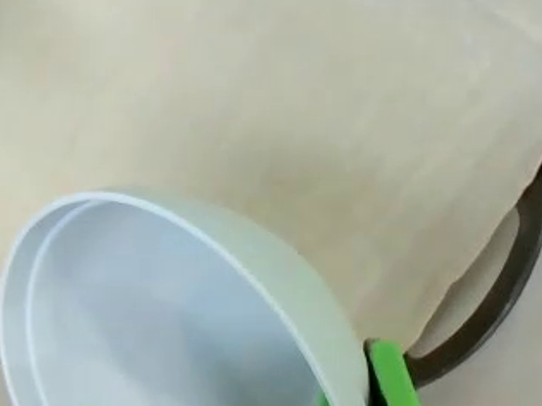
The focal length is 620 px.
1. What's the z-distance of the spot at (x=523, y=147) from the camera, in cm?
About 25.7 cm.
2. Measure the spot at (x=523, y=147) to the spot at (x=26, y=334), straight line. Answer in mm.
I get 211 mm.
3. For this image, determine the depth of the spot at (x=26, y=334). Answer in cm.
I'd estimate 16.8 cm.
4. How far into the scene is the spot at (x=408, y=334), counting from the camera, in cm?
The depth is 28.1 cm.
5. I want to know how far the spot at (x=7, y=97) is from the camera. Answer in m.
The depth is 0.326 m.
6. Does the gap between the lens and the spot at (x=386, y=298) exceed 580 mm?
No
